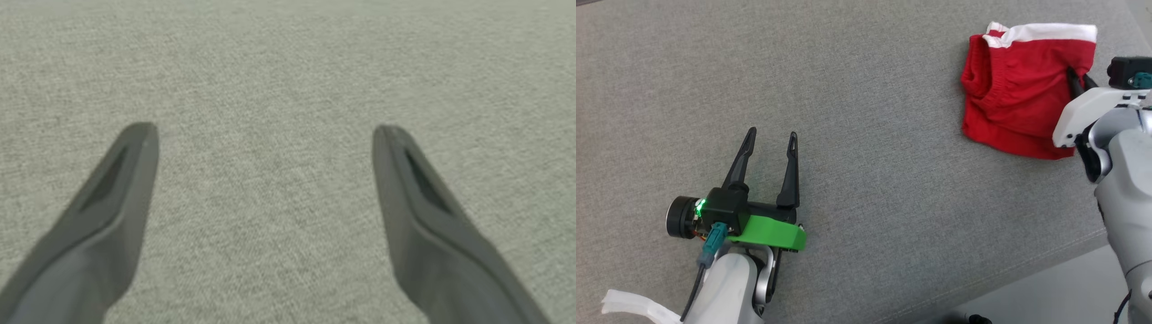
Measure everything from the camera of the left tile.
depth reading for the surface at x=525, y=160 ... 22.8 centimeters
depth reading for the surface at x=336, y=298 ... 15.7 centimeters
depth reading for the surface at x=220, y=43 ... 26.2 centimeters
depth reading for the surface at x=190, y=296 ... 14.7 centimeters
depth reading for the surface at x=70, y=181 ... 16.9 centimeters
